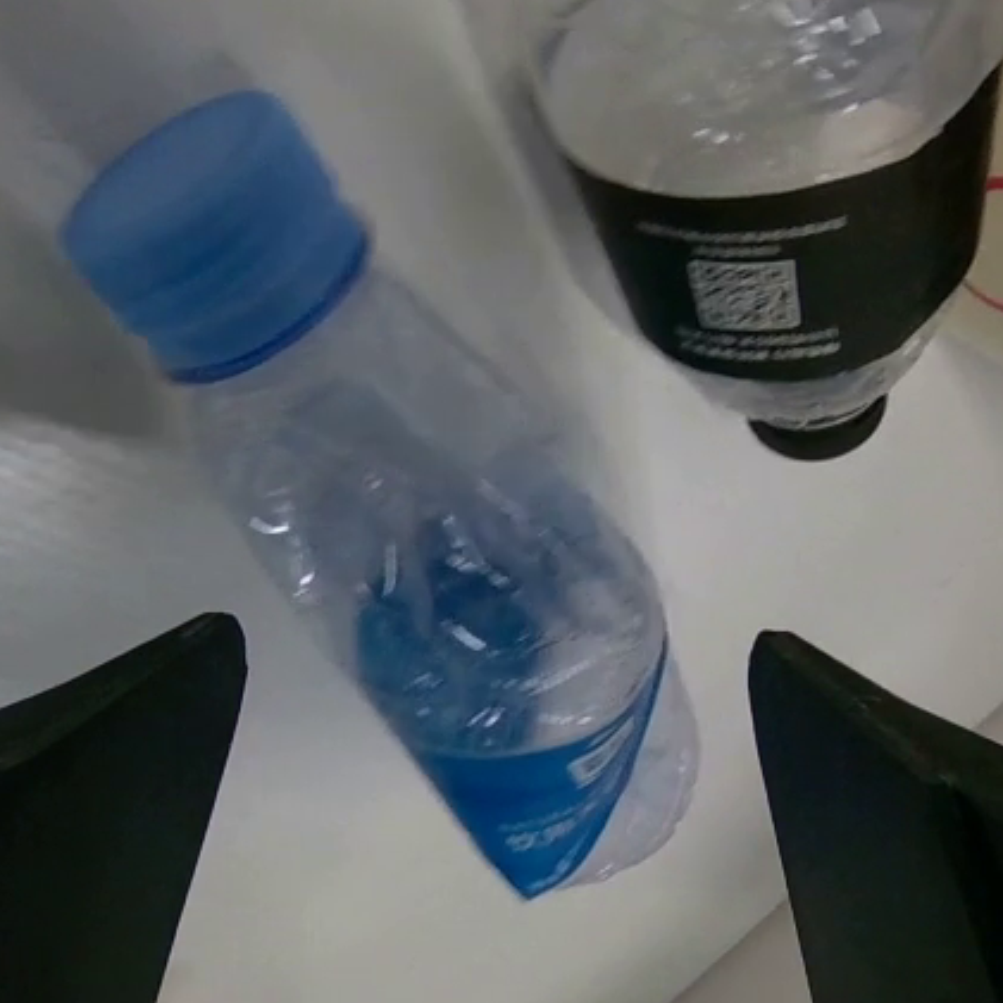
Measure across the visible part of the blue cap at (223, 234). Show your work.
Physical size ≈ 3.7 cm
Edge pixels: (114, 313), (322, 165)
Size in the image = √((322 − 114)² + (313 − 165)²) = 255 px
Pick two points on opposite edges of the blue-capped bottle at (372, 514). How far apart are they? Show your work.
Physical size ≈ 6.3 cm
Edge pixels: (280, 586), (523, 398)
Size in the image = √((523 − 280)² + (586 − 398)²) = 307 px
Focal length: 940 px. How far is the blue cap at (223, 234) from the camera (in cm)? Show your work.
Distance from the camera = focal length × physical size / size in the image = 940 × 3.7 / 255 = 13.6 cm
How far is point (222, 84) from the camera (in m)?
0.13
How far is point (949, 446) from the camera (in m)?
0.34
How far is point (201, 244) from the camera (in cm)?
12.6
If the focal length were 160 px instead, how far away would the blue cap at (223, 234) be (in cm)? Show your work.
Distance from the camera = focal length × physical size / size in the image = 160 × 3.7 / 255 = 2.3 cm
